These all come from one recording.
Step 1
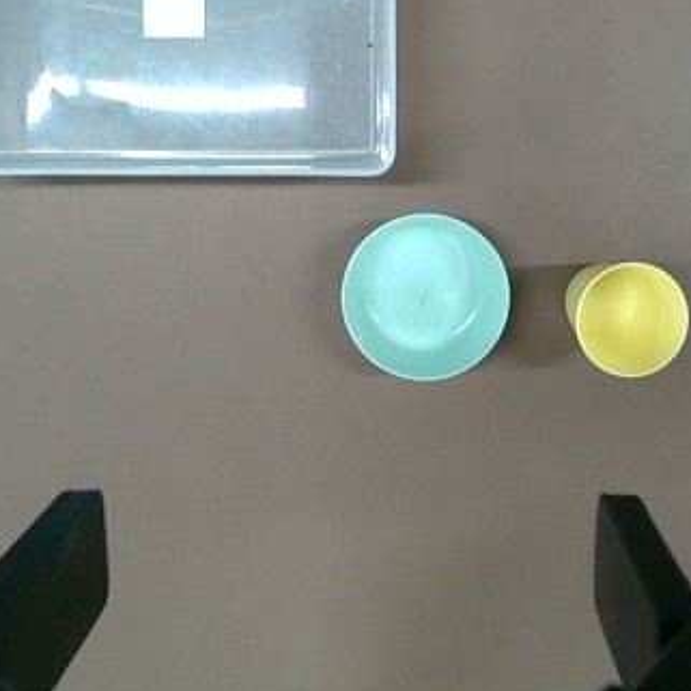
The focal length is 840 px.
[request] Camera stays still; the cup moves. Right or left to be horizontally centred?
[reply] left
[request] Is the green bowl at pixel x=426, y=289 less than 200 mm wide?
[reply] Yes.
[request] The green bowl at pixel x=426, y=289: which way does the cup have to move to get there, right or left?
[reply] left
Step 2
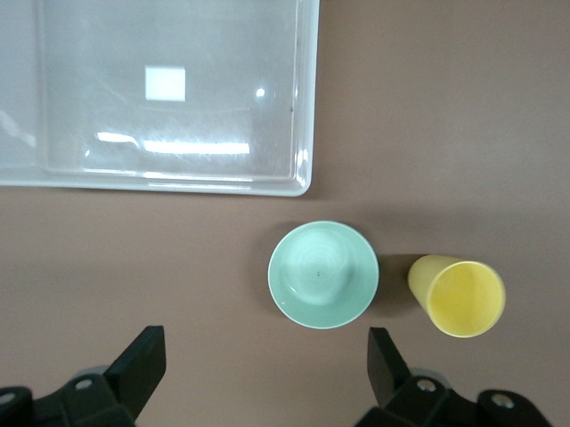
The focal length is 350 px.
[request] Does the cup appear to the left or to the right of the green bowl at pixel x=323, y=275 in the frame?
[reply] right
